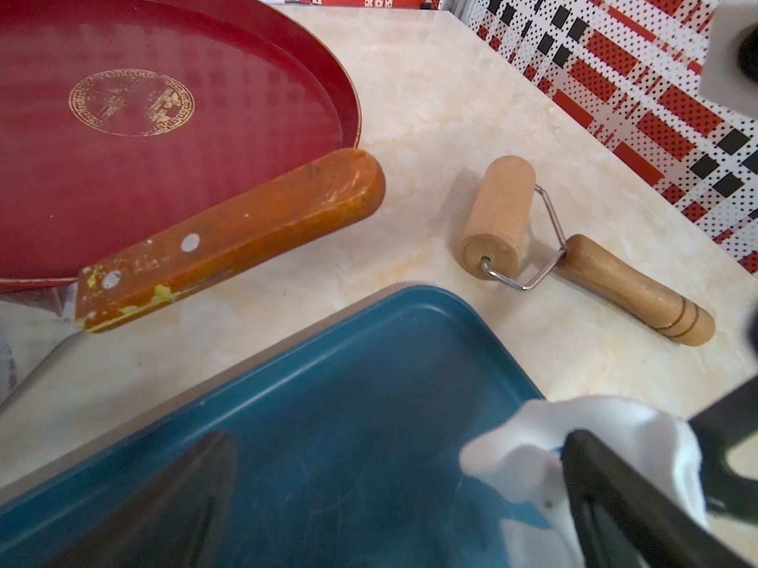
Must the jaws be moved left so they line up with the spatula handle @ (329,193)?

yes

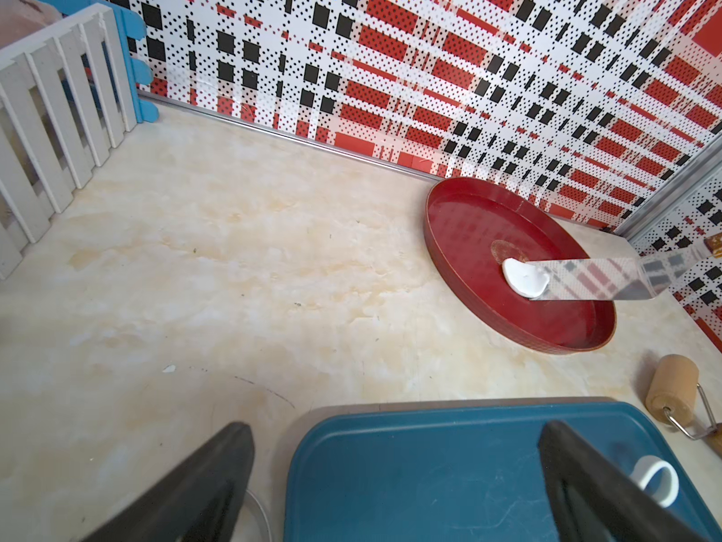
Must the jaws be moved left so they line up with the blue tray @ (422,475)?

no

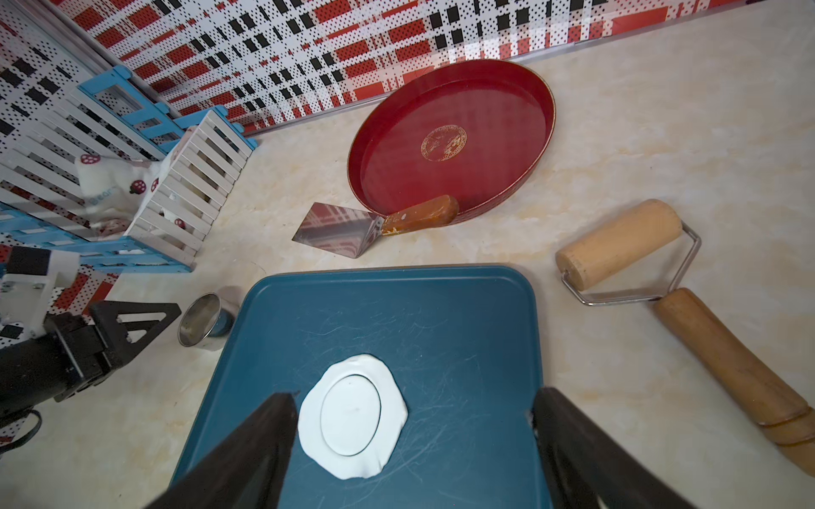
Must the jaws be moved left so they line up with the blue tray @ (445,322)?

no

